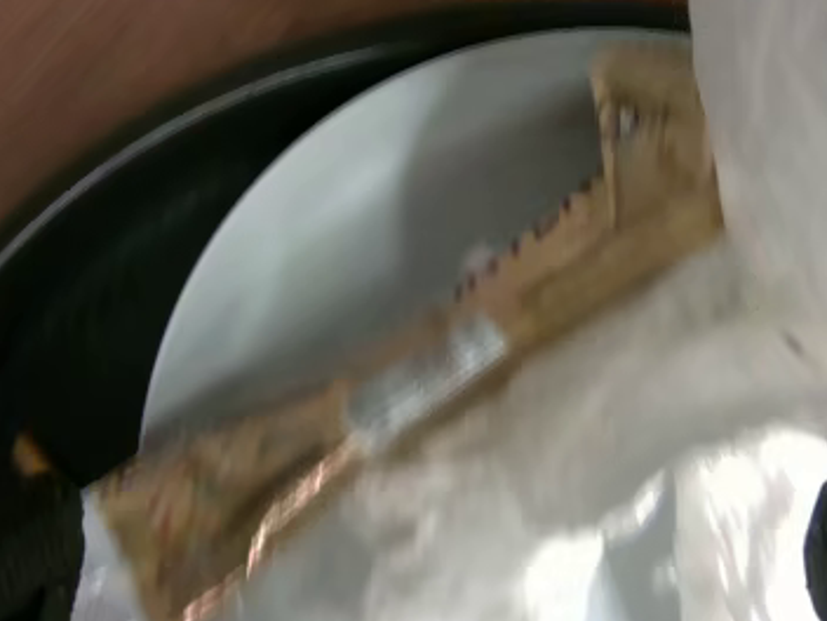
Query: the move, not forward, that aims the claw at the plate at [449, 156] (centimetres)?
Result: right: 0.2 cm, up: 1.7 cm
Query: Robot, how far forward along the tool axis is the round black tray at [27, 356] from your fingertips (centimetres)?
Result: 9.2 cm
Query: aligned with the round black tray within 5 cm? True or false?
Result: false
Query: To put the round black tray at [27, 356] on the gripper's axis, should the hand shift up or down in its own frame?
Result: down
